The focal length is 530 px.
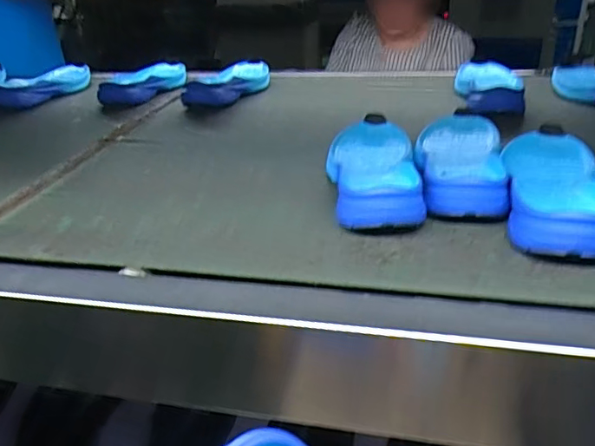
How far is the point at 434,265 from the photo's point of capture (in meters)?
0.422

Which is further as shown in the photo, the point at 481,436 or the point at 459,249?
the point at 481,436

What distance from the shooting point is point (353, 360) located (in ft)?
2.982

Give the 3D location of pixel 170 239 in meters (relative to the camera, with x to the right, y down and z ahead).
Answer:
(-0.119, 0.015, 0.494)

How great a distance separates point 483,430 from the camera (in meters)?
0.768

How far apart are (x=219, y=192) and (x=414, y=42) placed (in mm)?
1045

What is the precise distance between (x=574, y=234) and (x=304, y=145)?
38.1 cm

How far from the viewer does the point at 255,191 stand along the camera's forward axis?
583mm

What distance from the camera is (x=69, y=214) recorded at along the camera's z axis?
54.7cm

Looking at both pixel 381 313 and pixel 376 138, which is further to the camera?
pixel 376 138

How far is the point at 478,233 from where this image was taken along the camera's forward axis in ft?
1.516

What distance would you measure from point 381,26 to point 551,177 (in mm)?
1086

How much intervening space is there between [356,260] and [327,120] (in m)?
0.410

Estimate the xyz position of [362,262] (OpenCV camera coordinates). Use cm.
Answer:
(5.3, 3.3, 43.5)

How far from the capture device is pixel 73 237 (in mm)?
506

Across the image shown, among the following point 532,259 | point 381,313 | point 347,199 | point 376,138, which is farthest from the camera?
point 376,138

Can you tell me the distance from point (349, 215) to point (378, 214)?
0.029m

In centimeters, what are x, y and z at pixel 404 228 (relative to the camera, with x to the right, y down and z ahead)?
(9.6, 0.5, 47.3)

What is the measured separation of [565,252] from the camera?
39.7 centimetres

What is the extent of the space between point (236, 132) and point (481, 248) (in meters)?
0.437

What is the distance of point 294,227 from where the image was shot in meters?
0.499

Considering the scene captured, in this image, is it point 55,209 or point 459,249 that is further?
point 55,209

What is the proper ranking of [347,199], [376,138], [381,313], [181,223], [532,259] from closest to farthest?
[381,313] → [532,259] → [347,199] → [181,223] → [376,138]
